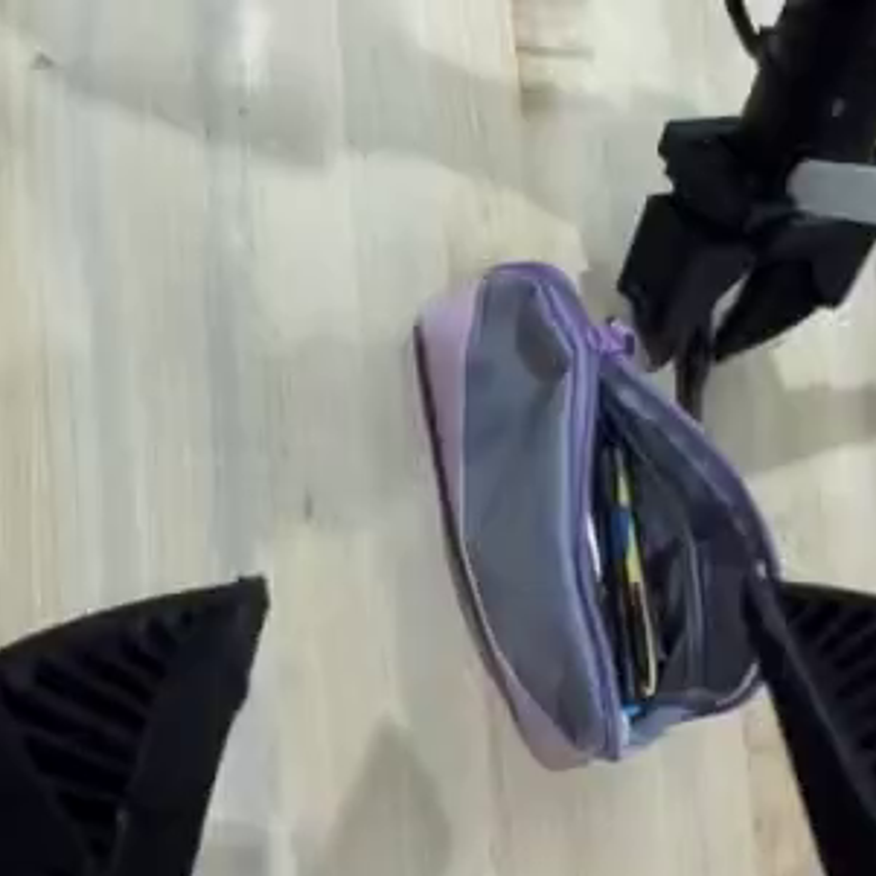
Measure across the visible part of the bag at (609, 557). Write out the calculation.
True size ≈ 21.4 cm
Edges: (487, 276), (681, 721)
Size in the image = √((681 - 487)² + (721 - 276)²) = 485 px
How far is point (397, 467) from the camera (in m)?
0.483
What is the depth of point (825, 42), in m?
0.392
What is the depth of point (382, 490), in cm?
47.9
